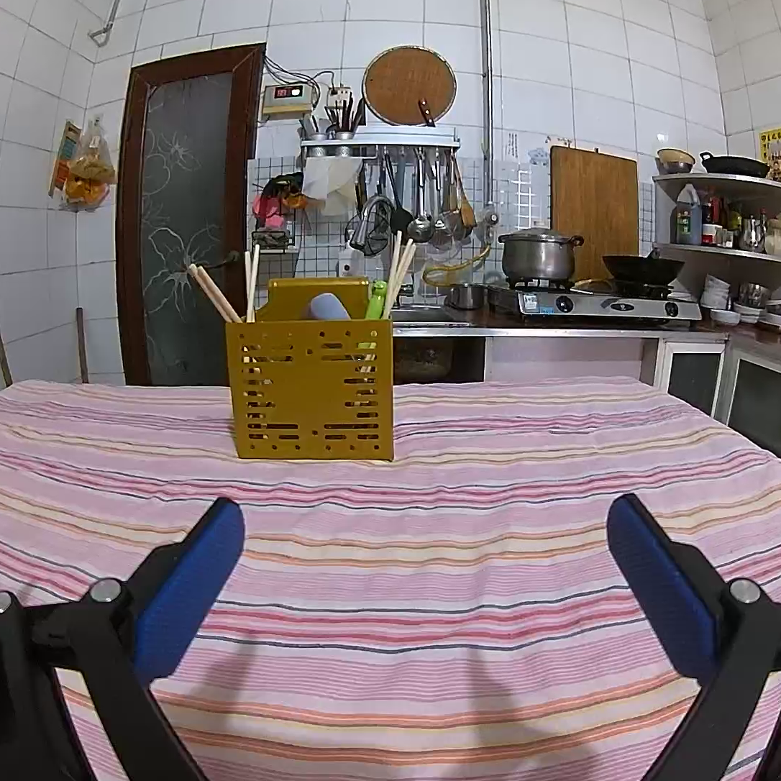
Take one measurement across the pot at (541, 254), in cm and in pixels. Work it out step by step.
True size ~ 24.1 cm
Edge pixels: (501, 257), (575, 259)
Size in the image = sqrt((575 - 501)**2 + (259 - 257)**2) = 74 px
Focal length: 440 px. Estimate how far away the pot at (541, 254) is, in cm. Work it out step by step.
Distance from the camera = focal length * true size / size in the image = 440 * 24.1 / 74 = 143.3 cm
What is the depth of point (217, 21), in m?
1.323
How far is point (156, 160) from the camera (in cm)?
147.0
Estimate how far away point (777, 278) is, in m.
1.490
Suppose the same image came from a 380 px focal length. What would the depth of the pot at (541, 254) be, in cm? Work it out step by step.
Distance from the camera = focal length * true size / size in the image = 380 * 24.1 / 74 = 123.8 cm
